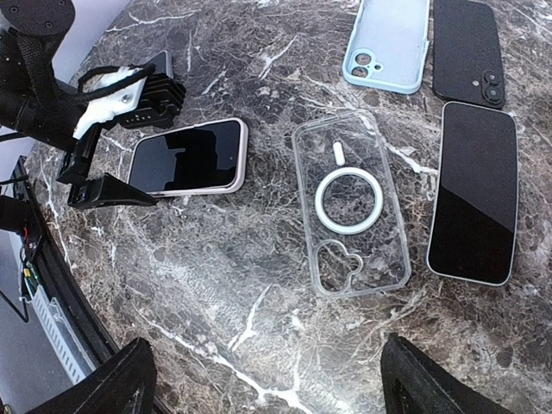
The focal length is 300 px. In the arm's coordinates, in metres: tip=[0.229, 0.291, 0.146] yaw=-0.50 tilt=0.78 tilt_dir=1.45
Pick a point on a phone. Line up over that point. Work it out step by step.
Phone: pixel (472, 239)
Where the gripper would land: (329, 317)
Offset right in the image ≈ 0.114 m
Offset up in the image ≈ 0.051 m
Image right, in the arm's axes = (cos(yaw), sin(yaw)) = (cos(-0.50), sin(-0.50)) = (0.878, -0.479)
Image up, in the arm's axes = (-sin(yaw), cos(yaw)) = (0.479, 0.878)
Move = offset right * image right + offset up * image up = 0.114 * (0.878, -0.479) + 0.051 * (0.479, 0.878) = (0.125, -0.010) m
Target = tip + move = (0.229, 0.291) + (0.125, -0.010) = (0.354, 0.281) m
Distance to move = sqrt(0.125^2 + (-0.010)^2) = 0.125 m
Lined up before the move (within 0.02 m)? 0.125 >= 0.02, so no
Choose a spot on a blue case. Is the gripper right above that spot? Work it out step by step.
Blue case: pixel (388, 47)
Where the gripper would land: (329, 317)
Offset right in the image ≈ 0.080 m
Offset up in the image ≈ 0.243 m
Image right, in the arm's axes = (cos(yaw), sin(yaw)) = (cos(-0.50), sin(-0.50)) = (0.878, -0.479)
Image up, in the arm's axes = (-sin(yaw), cos(yaw)) = (0.479, 0.878)
Move = offset right * image right + offset up * image up = 0.080 * (0.878, -0.479) + 0.243 * (0.479, 0.878) = (0.187, 0.175) m
Target = tip + move = (0.229, 0.291) + (0.187, 0.175) = (0.416, 0.466) m
Distance to move = sqrt(0.187^2 + 0.175^2) = 0.256 m
Lined up (within 0.02 m)? 0.256 >= 0.02, so no
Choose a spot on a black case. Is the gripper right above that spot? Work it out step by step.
Black case: pixel (468, 72)
Where the gripper would land: (329, 317)
Offset right in the image ≈ 0.150 m
Offset up in the image ≈ 0.199 m
Image right, in the arm's axes = (cos(yaw), sin(yaw)) = (cos(-0.50), sin(-0.50)) = (0.878, -0.479)
Image up, in the arm's axes = (-sin(yaw), cos(yaw)) = (0.479, 0.878)
Move = offset right * image right + offset up * image up = 0.150 * (0.878, -0.479) + 0.199 * (0.479, 0.878) = (0.227, 0.103) m
Target = tip + move = (0.229, 0.291) + (0.227, 0.103) = (0.456, 0.394) m
Distance to move = sqrt(0.227^2 + 0.103^2) = 0.249 m
Lined up (within 0.02 m)? 0.249 >= 0.02, so no
